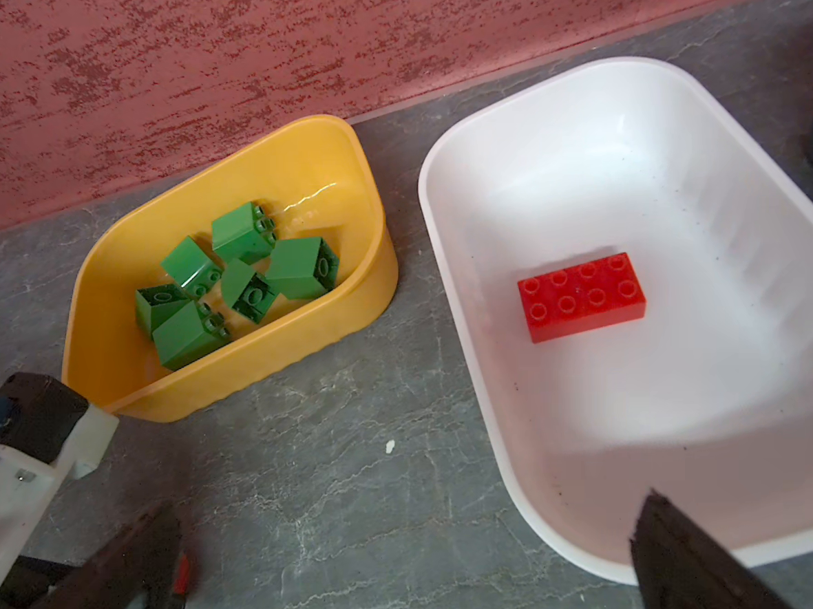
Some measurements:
If the smaller brick @ <305, 265> and the red lego @ <584, 297> got mixed up and traded places, where would the smaller brick @ <305, 265> sit relative to the red lego @ <584, 297> afterward, left or right?
A. left B. right
-> B.
Going to the smaller brick @ <305, 265> and then back again, does the gripper move leftward first, in the camera's view?
A. yes B. no
-> A.
